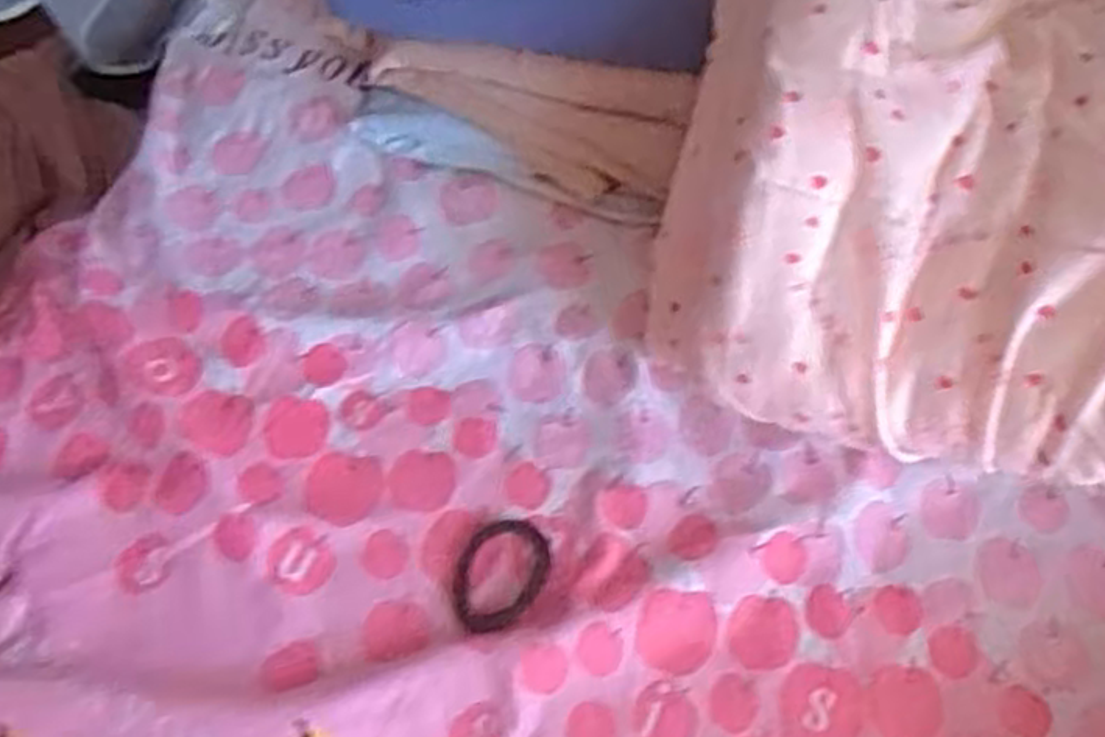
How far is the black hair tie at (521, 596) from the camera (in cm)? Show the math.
Opposite edges: (500, 518), (500, 632)
True span ~ 6.6 cm
Span in the image = 632 - 518 = 114 px
Focal length ~ 1090 px
Depth = focal length * true span / span in the image = 1090 * 6.6 / 114 = 63.1 cm
